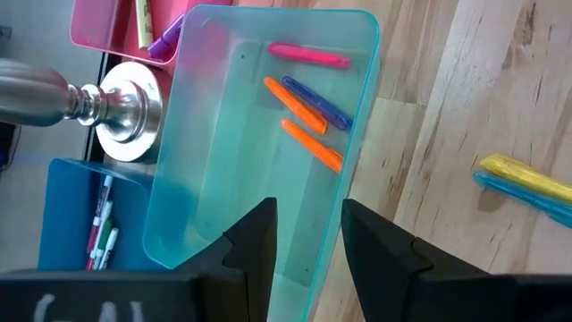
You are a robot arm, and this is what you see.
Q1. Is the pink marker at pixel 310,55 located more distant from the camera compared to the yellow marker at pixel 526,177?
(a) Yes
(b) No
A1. a

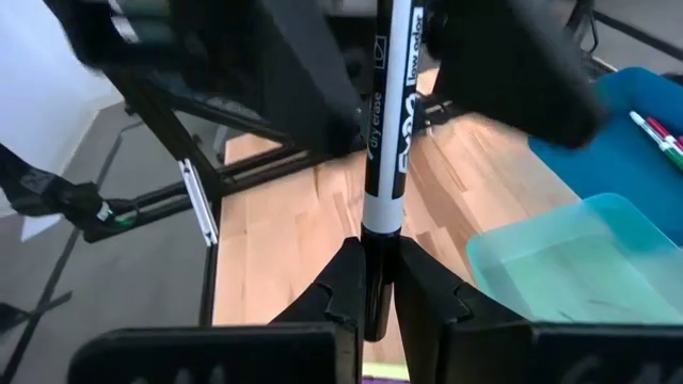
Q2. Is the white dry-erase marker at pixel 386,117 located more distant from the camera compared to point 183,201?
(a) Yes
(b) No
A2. b

